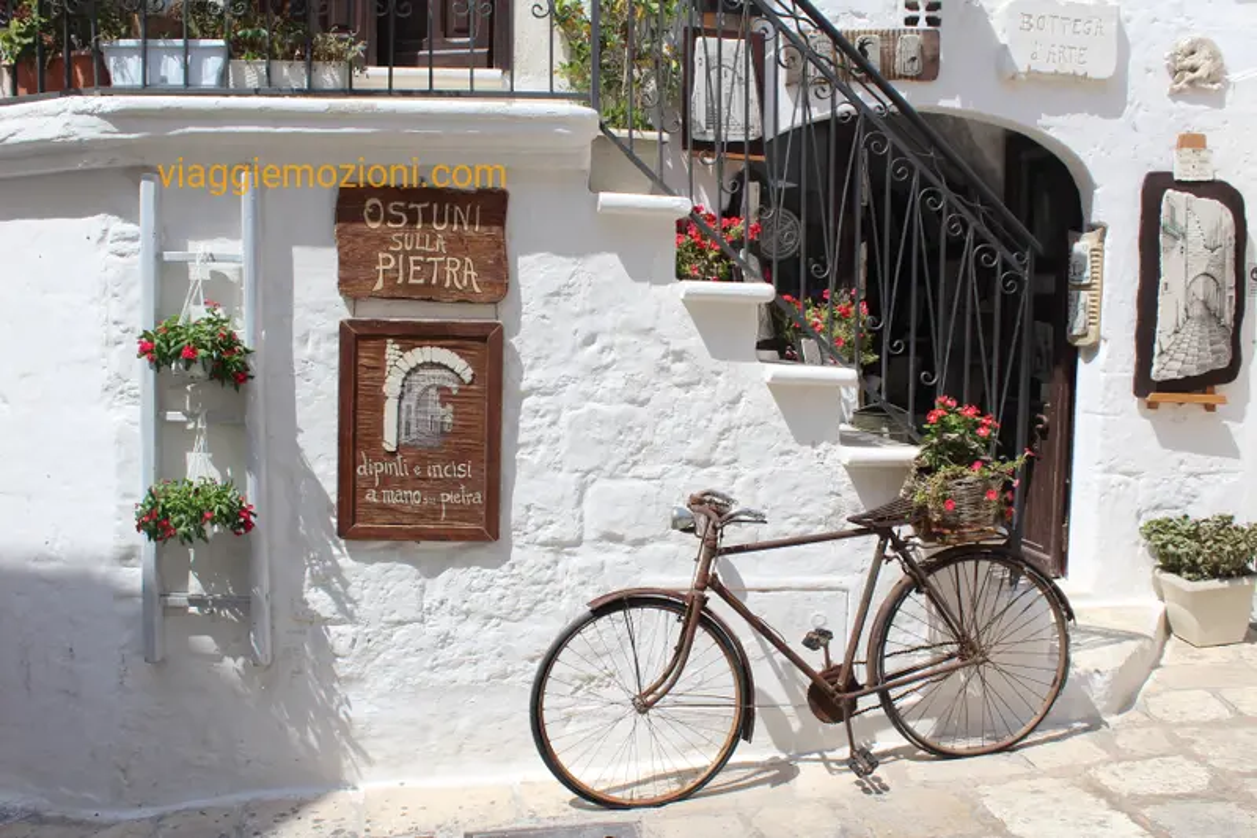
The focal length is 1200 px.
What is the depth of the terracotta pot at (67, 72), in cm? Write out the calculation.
Opposite edges: (14, 81), (105, 67)
Real size ~ 39.5 cm
Size in the image = sqrt((105 - 14)**2 + (81 - 67)**2) = 92 px
Distance = focal length * real size / size in the image = 1200 * 39.5 / 92 = 515.2 cm
